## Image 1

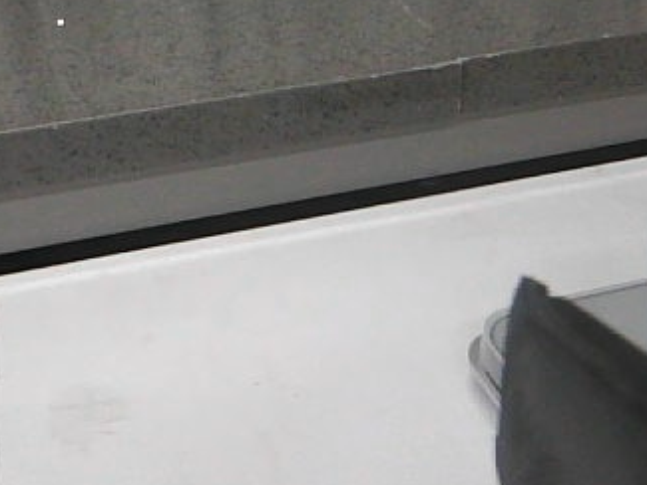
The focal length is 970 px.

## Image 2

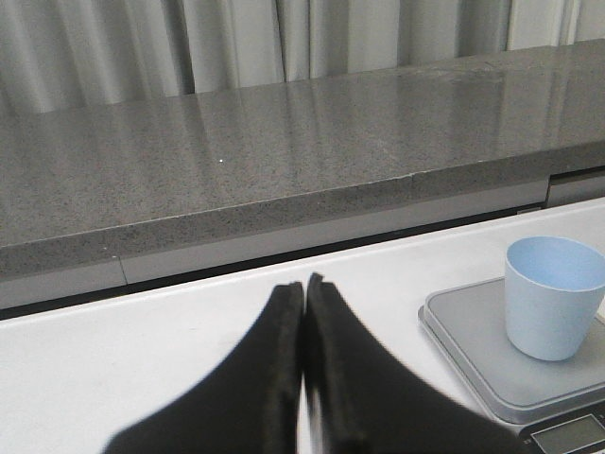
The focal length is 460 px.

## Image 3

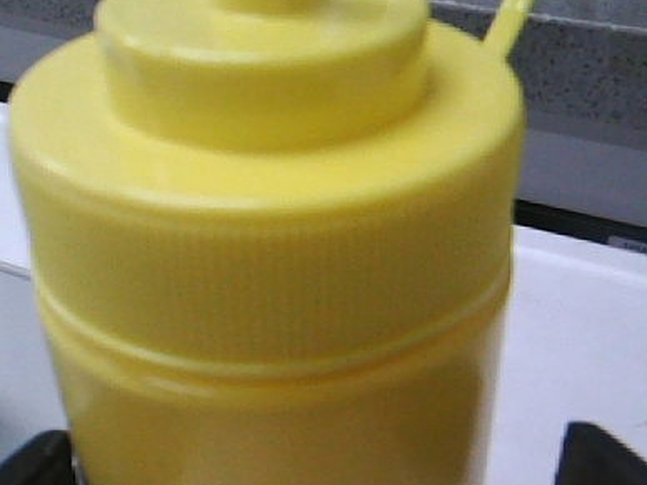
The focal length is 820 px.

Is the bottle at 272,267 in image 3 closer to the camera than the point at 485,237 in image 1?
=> Yes
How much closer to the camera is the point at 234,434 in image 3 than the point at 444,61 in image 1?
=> 0.500 m
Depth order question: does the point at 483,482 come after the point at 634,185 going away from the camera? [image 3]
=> No
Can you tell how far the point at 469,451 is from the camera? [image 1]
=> 0.466 m
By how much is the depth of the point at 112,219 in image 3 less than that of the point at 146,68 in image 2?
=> 0.978 m
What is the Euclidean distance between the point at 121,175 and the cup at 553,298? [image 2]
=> 0.563 m
